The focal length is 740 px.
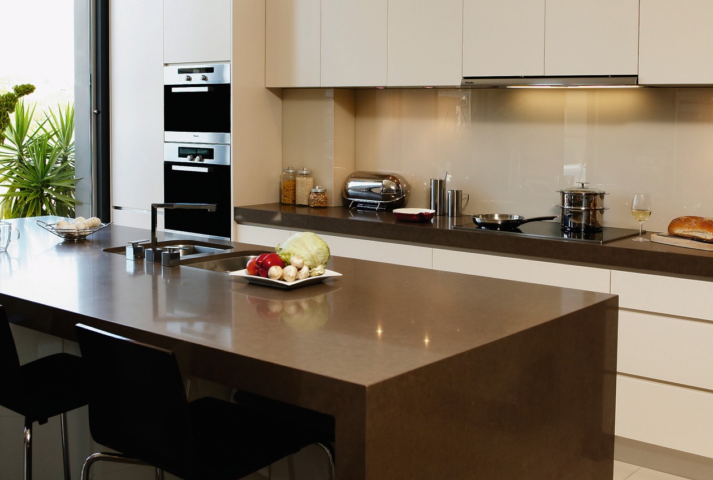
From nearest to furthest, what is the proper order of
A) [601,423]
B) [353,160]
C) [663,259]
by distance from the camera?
[601,423] → [663,259] → [353,160]

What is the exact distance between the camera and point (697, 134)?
3.35 meters

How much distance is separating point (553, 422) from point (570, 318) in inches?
10.2

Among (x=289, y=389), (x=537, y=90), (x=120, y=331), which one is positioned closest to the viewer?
(x=289, y=389)

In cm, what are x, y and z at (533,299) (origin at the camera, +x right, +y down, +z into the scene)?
(47, 16, 196)

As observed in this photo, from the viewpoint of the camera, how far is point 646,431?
3.02 m

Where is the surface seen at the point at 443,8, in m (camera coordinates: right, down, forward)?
(0.43, -1.14, 3.65)

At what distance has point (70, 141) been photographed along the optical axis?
16.4 ft

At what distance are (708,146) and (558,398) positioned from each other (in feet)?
6.60

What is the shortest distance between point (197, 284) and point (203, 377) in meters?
0.64

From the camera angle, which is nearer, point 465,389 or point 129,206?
point 465,389

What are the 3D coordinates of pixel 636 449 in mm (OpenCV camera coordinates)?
(1172, 879, 3105)

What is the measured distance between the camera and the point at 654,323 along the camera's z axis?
294 cm

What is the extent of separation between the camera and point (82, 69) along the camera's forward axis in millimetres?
4904

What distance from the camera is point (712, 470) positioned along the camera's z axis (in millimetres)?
2928

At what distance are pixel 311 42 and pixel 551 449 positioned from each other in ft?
9.72

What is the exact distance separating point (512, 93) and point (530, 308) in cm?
228

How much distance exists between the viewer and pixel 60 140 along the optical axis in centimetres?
500

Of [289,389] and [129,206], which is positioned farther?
[129,206]

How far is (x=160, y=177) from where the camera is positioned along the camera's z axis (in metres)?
4.71

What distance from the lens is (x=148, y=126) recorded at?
4.74 meters

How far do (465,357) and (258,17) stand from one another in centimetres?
340

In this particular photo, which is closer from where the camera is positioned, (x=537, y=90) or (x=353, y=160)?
(x=537, y=90)
